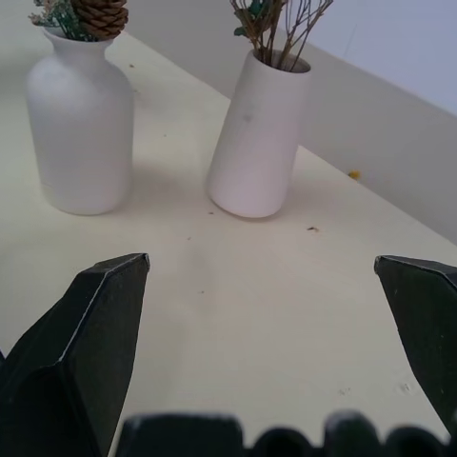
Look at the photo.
The tall vase located at 80,104 width, in centimeters? Return JSON.
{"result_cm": 7.5}

The tall vase located at 80,104 — how long is it, in centimeters? Return JSON.
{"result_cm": 13.4}

